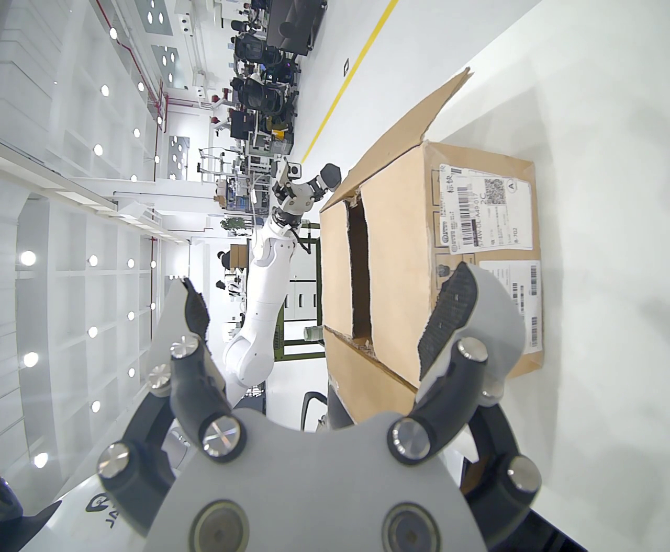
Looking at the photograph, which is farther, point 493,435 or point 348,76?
point 348,76

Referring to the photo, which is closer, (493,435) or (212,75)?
(493,435)

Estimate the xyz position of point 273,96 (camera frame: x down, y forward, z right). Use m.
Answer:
(-2.805, 4.008, -0.851)

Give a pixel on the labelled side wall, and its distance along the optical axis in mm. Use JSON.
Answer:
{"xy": [471, 209], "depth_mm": 236}

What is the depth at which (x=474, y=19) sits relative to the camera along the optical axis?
3.313 ft

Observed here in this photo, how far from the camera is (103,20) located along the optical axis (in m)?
3.75

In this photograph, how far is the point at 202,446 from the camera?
0.05 metres

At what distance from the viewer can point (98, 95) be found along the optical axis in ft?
13.48

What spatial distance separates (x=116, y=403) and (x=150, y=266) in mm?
3317

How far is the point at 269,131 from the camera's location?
4.34 meters

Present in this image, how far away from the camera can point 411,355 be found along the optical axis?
0.832 ft

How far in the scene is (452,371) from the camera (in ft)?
0.22

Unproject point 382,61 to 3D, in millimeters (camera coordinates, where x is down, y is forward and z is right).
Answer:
(-1527, 1762, 427)

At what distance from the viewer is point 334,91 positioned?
8.597ft

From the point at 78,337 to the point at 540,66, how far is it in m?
6.38

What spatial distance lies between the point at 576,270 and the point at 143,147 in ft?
25.05

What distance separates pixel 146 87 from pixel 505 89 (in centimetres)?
778.0

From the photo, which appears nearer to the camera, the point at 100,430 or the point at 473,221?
the point at 473,221
